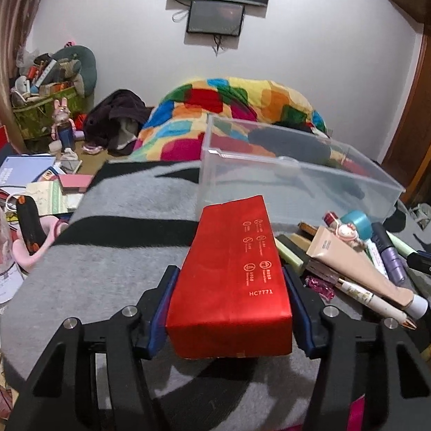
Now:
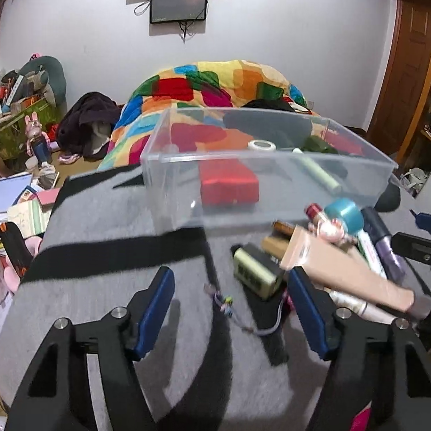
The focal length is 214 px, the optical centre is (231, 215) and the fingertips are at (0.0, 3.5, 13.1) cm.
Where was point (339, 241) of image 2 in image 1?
[352, 243]
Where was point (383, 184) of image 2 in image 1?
[391, 209]
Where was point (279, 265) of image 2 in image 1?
[306, 252]
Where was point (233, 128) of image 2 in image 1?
[258, 145]
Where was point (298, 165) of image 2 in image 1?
[318, 183]
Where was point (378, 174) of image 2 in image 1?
[387, 199]
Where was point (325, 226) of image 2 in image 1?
[343, 227]
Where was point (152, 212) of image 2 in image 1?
[196, 201]
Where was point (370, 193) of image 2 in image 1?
[378, 215]
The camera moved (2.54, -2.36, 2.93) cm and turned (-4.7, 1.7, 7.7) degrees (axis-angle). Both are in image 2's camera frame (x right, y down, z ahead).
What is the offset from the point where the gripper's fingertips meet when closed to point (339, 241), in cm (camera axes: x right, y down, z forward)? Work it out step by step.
In image 1: (352, 243)
Lens distortion: noticeable, but triangulation still works here
Without the rotation = (352, 243) rotated by (4.7, -1.7, -7.7) degrees = (345, 209)
Disparity in y = 209 − 241 = -32 px
Pixels from centre = 209 − 215 = -6 px
Depth = (focal length × move down − pixels from centre × move ahead) / disparity = (214 × (-2.36) − (-6) × 2.93) / (-32) = (-505.04 − (-17.58)) / (-32) = -487.46 / (-32) = 15.2 cm
Right of the camera ≈ 8.5 cm
Down from the camera ≈ 2.0 cm
From the fingertips = (right, down, depth) − fingertips = (8.5, 2.0, 15.2) − (0.0, 3.5, 13.1) = (8.5, -1.5, 2.1) cm
Between the fingers? no
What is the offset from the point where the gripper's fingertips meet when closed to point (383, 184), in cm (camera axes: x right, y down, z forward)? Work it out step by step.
In image 1: (391, 209)
Lens distortion: too large to triangulate
Depth by eye ≈ 19.8 cm
Right of the camera ≈ 17.4 cm
Down from the camera ≈ -3.5 cm
From the fingertips = (right, down, depth) − fingertips = (17.4, -3.5, 19.8) − (0.0, 3.5, 13.1) = (17.4, -7.0, 6.7) cm
Between the fingers? no
